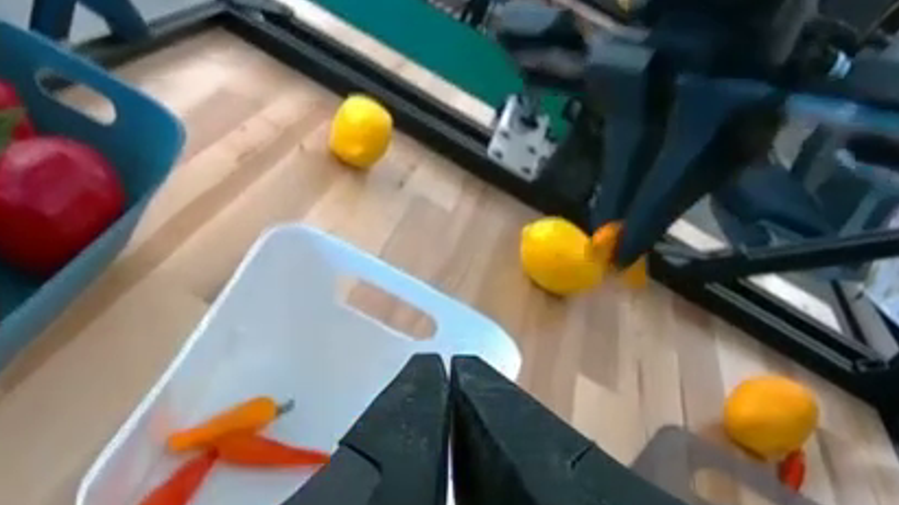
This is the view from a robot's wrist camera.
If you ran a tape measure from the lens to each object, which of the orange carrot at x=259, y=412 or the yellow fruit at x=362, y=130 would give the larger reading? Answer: the yellow fruit
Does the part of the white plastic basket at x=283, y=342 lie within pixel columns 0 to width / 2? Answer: yes
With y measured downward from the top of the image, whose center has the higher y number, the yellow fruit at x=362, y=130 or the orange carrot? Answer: the orange carrot
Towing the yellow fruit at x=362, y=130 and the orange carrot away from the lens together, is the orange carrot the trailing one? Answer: yes
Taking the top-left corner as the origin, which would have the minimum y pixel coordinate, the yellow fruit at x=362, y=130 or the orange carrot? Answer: the yellow fruit
